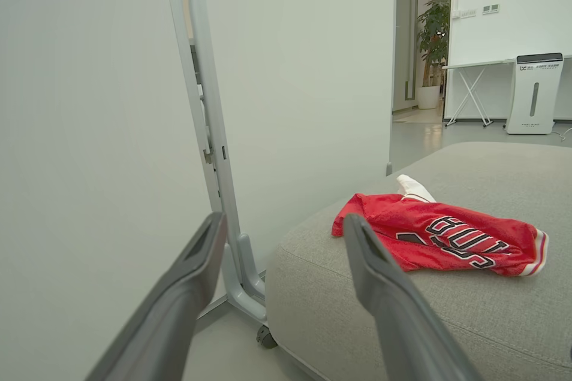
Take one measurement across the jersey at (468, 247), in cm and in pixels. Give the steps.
Actual span ≈ 29.0 cm
Endpoints: (349, 200), (534, 274)
Span in pixels = √((534 − 349)² + (274 − 200)²) = 199 px
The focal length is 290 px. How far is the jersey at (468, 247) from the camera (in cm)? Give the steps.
Distance = focal length × actual span / span in pixels = 290 × 29.0 / 199 = 42.3 cm
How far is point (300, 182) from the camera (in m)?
0.963
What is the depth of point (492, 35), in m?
2.646
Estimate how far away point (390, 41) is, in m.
1.181
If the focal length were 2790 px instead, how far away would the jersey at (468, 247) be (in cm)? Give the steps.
Distance = focal length × actual span / span in pixels = 2790 × 29.0 / 199 = 406.6 cm
